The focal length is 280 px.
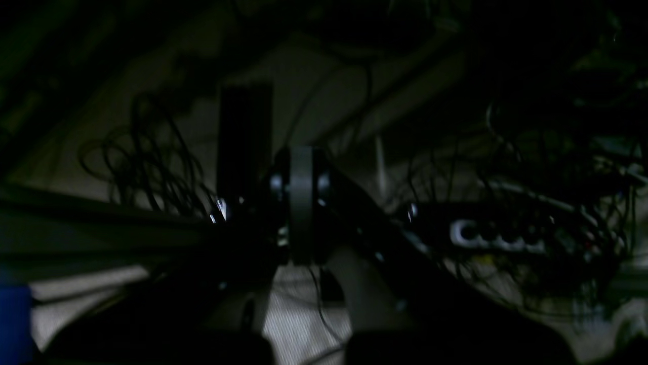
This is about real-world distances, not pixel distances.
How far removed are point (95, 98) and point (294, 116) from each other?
37.1 centimetres

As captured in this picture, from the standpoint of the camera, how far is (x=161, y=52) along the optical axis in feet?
1.709

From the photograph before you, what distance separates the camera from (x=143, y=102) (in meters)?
0.508

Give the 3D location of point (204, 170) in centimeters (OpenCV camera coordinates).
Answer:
(-21.0, -2.2, 48.8)

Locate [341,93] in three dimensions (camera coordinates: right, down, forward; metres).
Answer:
(0.032, -0.163, 0.507)

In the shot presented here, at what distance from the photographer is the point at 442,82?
0.511 m

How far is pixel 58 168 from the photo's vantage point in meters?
0.490

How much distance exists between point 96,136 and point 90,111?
49 millimetres

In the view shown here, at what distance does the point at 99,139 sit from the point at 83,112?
0.207 ft

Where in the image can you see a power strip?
(498, 235)

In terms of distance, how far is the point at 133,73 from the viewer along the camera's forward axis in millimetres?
515

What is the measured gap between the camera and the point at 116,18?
0.528m

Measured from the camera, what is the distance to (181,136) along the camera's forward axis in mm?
499

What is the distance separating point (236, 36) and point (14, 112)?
1.417ft

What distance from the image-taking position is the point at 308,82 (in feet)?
1.675
